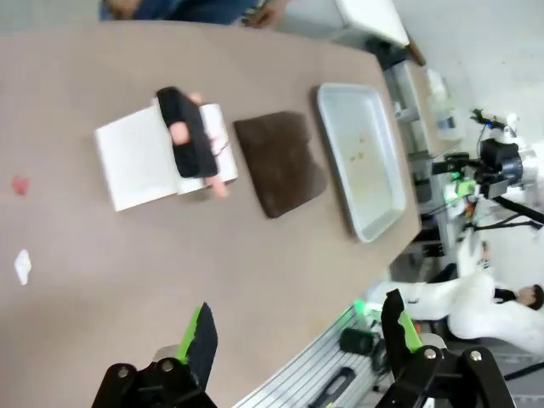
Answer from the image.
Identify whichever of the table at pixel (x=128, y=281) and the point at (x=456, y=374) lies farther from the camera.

The table at pixel (x=128, y=281)

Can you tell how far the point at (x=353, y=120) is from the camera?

Roughly 0.728 meters

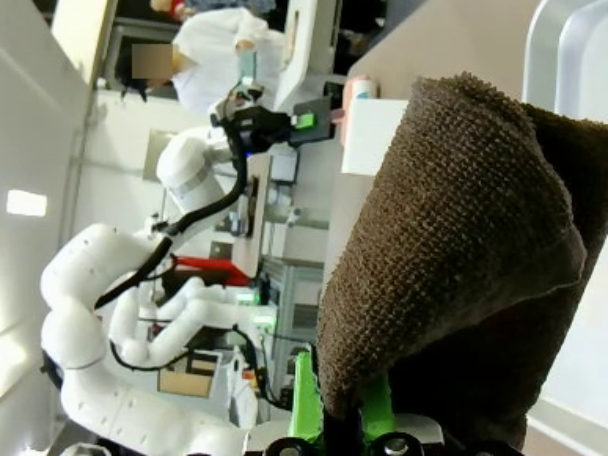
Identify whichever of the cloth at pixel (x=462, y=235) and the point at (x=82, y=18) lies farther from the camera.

The point at (x=82, y=18)

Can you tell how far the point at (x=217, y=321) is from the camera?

Roughly 2.452 meters

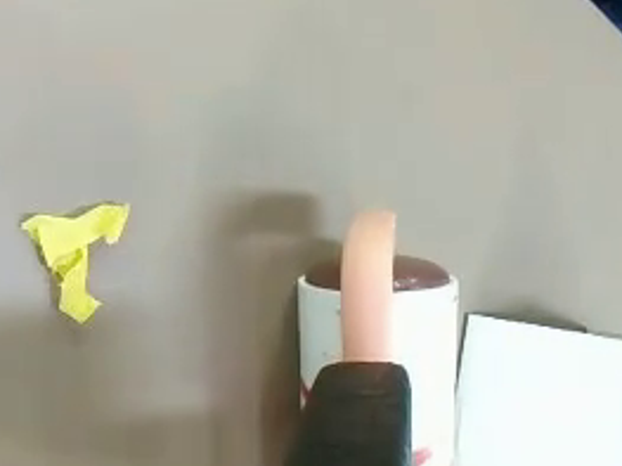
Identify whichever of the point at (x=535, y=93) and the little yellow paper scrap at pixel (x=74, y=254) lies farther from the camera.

The point at (x=535, y=93)

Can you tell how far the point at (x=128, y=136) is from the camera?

Roughly 0.204 meters

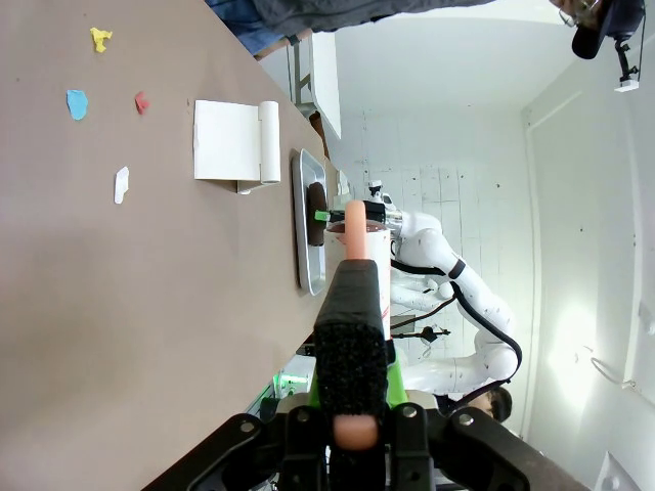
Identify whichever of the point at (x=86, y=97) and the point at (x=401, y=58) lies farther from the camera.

The point at (x=401, y=58)

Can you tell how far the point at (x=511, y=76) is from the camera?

Roughly 2.812 meters

